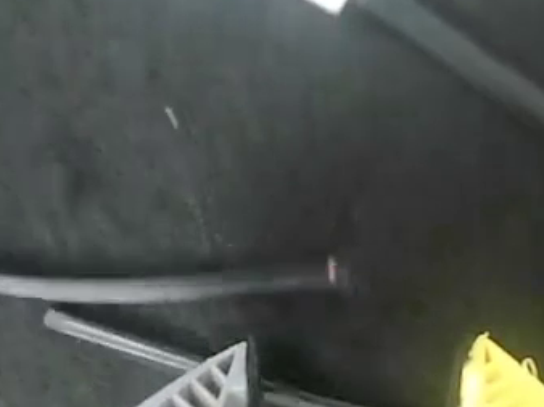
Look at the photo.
Operator: From this vantage point, how far off is the spot at pixel x=493, y=303 in centimetres? Format: JSON
Robot: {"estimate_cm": 11.5}
Operator: What's the straight distance from the spot at pixel x=408, y=253 over to the spot at pixel x=235, y=5 in centimetres? Format: JSON
Robot: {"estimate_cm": 4.5}
Operator: Depth reading at the spot at pixel x=235, y=5 in centimetres? Format: JSON
Robot: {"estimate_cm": 10.7}
